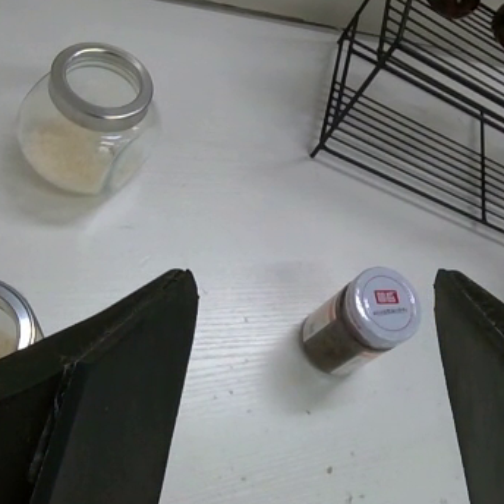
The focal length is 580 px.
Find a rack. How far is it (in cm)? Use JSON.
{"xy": [367, 115], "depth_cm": 67.3}
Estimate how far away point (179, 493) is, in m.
0.391
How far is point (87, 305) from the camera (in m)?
0.423
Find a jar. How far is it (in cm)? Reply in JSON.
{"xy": [90, 122], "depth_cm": 38.8}
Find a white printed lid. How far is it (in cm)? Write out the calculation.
Location: (383, 308)
Edge pixels: (363, 273), (402, 340)
Span in pixels = √((402 − 363)² + (340 − 273)²) = 78 px
Actual span ≈ 5.7 cm
Distance from the camera = focal length × actual span / span in pixels = 580 × 5.7 / 78 = 42.4 cm
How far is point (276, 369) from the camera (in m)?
0.468
